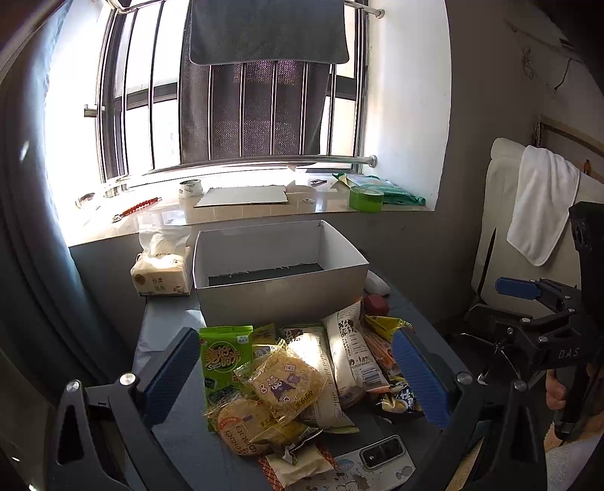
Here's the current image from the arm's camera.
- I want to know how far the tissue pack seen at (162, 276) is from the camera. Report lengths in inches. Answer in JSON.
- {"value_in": 16.9}
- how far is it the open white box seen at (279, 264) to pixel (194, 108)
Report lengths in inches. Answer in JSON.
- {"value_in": 28.3}
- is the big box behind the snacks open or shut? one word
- open
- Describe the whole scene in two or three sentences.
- A pile of packaged snacks sits on a grey-covered surface in front of a box, with a tissue pack beside the box and a phone near the front edge. Behind it is a barred window with dark cloth hanging over it and a few odds and ends on the sill. Gripper jaws with blue pads reach in from both sides, and a towel hangs over a chair on the right.
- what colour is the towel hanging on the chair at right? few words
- white
